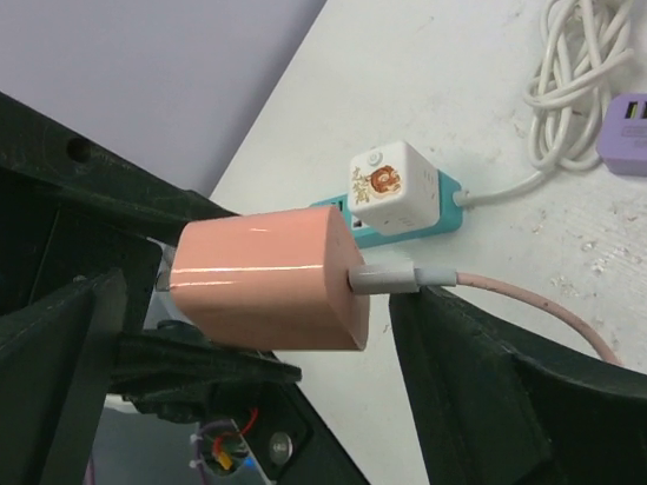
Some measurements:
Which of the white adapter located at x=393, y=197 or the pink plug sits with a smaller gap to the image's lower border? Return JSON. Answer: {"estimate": "the pink plug"}
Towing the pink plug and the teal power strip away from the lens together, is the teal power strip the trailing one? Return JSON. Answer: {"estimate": "no"}
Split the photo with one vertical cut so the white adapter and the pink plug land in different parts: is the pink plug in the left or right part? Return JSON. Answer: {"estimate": "left"}
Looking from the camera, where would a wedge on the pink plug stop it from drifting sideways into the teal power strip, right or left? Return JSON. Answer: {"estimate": "right"}
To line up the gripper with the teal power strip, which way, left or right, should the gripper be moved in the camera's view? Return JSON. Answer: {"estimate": "right"}
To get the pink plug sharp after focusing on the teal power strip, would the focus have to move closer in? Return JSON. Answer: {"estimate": "yes"}
